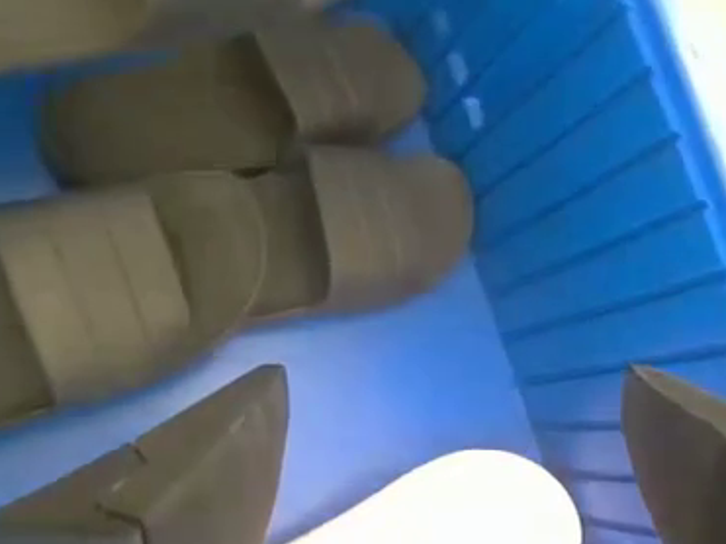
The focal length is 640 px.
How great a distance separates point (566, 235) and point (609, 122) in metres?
0.07

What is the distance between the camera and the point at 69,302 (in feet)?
0.91

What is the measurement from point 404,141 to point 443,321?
0.13m

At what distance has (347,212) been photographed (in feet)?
1.17

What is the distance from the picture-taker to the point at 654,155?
0.941 feet

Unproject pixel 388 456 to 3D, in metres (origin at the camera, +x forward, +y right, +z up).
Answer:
(0.387, 0.016, -0.115)

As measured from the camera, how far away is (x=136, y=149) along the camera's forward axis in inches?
14.18

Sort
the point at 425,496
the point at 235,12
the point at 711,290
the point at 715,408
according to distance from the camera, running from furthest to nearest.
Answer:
the point at 425,496
the point at 711,290
the point at 235,12
the point at 715,408

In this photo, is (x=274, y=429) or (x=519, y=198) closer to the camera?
(x=274, y=429)

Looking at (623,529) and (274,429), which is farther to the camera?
(623,529)

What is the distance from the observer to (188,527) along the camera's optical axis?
72mm

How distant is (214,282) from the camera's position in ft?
1.07

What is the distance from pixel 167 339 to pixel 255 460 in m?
0.22

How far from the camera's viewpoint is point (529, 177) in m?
0.37

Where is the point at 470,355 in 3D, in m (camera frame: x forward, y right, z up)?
(0.423, 0.073, -0.056)

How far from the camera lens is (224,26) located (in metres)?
0.23

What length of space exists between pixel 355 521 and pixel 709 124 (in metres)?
0.26

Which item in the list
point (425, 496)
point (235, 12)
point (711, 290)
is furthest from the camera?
point (425, 496)

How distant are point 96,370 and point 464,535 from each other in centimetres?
21.7

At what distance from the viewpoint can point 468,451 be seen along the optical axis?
1.281 ft

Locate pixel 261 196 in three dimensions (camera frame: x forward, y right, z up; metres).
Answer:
(0.373, -0.058, 0.043)

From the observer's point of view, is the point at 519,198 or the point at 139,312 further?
the point at 519,198

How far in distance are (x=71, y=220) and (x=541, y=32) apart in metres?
0.25
